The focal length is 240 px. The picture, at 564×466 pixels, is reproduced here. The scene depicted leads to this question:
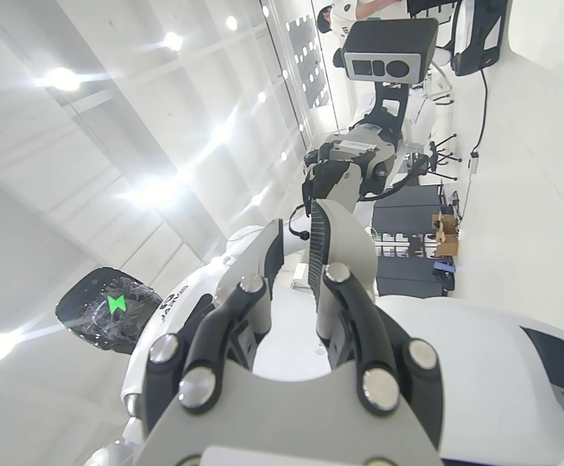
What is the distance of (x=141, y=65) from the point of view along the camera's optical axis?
12.871 feet

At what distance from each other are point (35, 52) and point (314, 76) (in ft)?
21.32

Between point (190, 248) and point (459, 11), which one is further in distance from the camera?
point (190, 248)

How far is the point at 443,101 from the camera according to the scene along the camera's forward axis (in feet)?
12.65

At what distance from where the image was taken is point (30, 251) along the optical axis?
2.85 metres

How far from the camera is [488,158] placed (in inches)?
90.18

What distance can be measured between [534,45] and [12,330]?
402.1 centimetres

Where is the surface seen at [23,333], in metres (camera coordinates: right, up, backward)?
(-2.632, -1.010, -2.688)

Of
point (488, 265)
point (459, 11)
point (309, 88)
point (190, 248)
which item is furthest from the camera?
point (309, 88)

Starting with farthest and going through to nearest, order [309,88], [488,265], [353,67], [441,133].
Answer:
[309,88] → [441,133] → [488,265] → [353,67]

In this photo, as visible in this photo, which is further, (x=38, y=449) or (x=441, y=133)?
(x=441, y=133)

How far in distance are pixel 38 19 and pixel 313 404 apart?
4770mm

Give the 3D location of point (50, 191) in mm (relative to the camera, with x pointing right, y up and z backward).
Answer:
(-2560, 480, -2786)

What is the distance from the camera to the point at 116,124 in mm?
3770

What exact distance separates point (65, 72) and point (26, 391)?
11.913 ft

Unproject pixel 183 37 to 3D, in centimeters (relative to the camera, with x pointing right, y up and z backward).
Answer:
(-192.0, 385.0, -455.2)

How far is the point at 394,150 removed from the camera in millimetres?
283

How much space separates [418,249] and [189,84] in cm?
524.7

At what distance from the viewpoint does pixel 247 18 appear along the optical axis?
5.86 m

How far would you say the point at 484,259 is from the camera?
7.944 feet

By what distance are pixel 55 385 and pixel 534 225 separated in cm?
486.3

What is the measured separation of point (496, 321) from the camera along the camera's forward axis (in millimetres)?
351

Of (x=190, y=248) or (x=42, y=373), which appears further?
(x=190, y=248)
